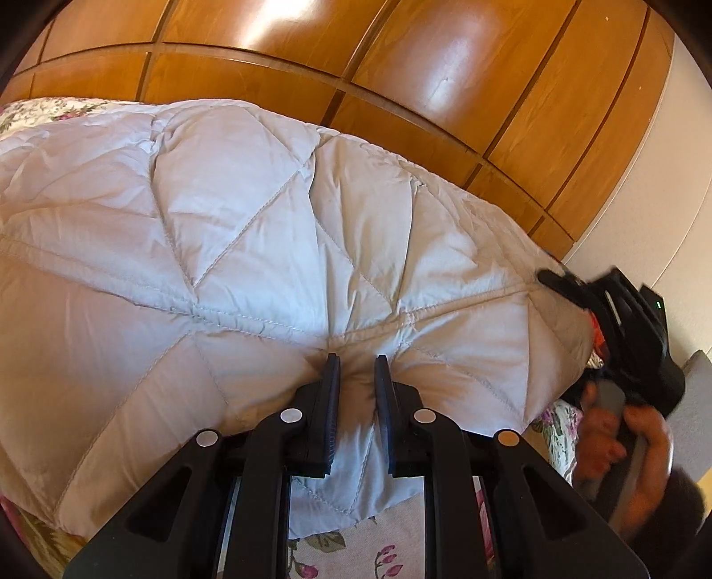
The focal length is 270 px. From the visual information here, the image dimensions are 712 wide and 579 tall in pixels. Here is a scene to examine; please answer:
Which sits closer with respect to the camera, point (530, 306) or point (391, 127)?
point (530, 306)

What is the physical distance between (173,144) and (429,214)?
181 mm

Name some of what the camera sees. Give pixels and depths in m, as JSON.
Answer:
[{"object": "white quilted garment", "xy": [266, 222], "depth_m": 0.129}]

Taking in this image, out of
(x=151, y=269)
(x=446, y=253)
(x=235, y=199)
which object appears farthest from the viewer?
(x=446, y=253)

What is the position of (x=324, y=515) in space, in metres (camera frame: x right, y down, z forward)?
(-0.013, 0.086, 0.083)

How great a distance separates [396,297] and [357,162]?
105 millimetres

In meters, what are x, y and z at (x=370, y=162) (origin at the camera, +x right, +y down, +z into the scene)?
(0.010, -0.099, 0.184)

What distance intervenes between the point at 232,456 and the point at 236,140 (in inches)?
6.70

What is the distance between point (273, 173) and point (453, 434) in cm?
15.4

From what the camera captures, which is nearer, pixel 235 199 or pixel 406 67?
pixel 235 199

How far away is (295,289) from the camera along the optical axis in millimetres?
121

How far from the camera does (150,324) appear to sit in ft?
0.290

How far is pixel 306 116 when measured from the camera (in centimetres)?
44.0

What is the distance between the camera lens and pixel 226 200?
125 mm

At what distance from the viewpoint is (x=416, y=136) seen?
1.707ft

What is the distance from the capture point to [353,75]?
0.396m

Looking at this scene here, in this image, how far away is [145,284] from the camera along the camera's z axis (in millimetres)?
91

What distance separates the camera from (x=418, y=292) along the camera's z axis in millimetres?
140
